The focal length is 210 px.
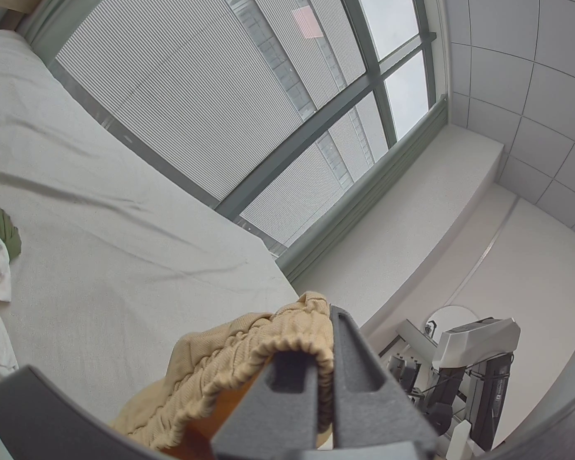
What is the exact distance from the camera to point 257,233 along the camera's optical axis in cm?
178.7

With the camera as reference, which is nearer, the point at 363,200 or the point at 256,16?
the point at 256,16

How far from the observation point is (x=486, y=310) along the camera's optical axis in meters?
1.83

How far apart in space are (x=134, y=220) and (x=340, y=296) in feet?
5.82

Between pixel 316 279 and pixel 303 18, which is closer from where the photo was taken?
pixel 303 18

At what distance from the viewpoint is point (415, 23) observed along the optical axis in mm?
1227

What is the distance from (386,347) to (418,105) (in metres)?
2.75

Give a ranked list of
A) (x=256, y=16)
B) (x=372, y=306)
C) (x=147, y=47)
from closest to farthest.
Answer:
(x=147, y=47) < (x=256, y=16) < (x=372, y=306)

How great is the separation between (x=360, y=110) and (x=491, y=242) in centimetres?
235.2

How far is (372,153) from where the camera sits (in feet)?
6.43

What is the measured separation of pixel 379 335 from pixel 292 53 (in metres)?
2.83

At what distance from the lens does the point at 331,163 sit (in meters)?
1.75

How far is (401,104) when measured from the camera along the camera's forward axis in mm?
1760

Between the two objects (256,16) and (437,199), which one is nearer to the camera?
(256,16)

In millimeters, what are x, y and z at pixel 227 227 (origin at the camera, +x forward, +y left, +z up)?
(1308, 365, 12)

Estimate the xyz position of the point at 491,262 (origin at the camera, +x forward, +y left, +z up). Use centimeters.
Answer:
(194.5, -245.4, -50.3)

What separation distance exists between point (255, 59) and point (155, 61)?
0.56m

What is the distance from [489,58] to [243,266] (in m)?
2.62

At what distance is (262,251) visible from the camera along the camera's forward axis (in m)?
1.54

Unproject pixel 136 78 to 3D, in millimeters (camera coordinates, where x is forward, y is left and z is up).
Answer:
(793, 778, 696)

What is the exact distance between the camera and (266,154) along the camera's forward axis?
4.869 feet

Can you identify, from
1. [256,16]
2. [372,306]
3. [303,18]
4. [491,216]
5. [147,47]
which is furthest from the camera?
[491,216]

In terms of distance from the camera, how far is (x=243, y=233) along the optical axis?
1.47 m
